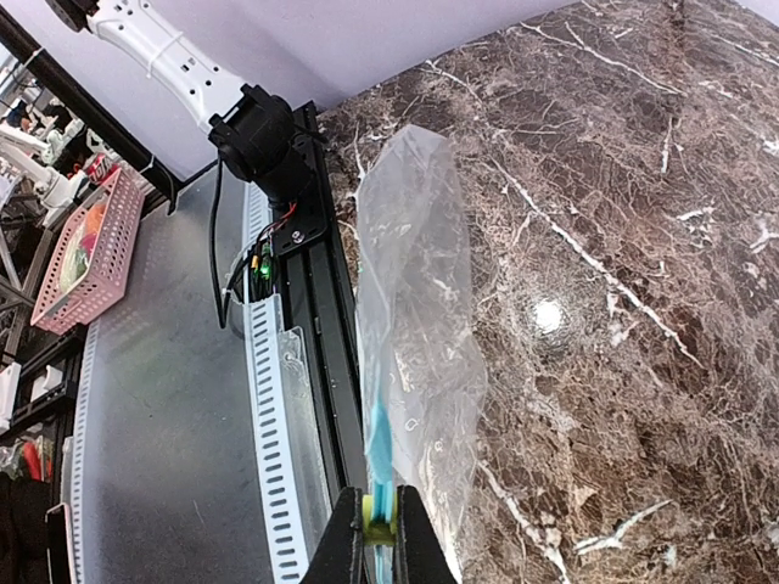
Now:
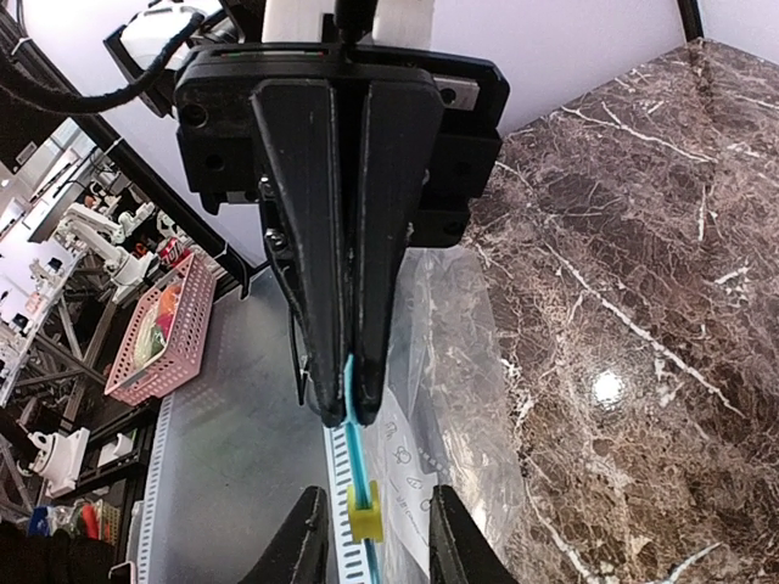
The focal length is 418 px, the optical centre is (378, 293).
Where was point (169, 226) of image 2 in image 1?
[99, 142]
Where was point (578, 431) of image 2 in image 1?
[520, 365]
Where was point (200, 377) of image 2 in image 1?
[124, 300]
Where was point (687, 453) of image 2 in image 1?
[638, 399]
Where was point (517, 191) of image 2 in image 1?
[465, 103]
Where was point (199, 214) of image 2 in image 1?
[124, 126]
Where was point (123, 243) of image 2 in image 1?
[54, 164]
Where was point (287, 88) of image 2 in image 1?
moved
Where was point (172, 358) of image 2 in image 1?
[95, 281]
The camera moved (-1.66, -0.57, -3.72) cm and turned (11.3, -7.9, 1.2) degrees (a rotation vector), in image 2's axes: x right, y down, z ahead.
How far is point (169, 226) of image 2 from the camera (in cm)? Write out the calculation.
Same point in image 1: (99, 142)
Lens distortion: too large to triangulate
Estimated depth ~ 106.0 cm
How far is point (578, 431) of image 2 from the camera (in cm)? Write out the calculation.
Same point in image 1: (520, 365)
Lens distortion: too large to triangulate
Estimated depth ~ 30.0 cm
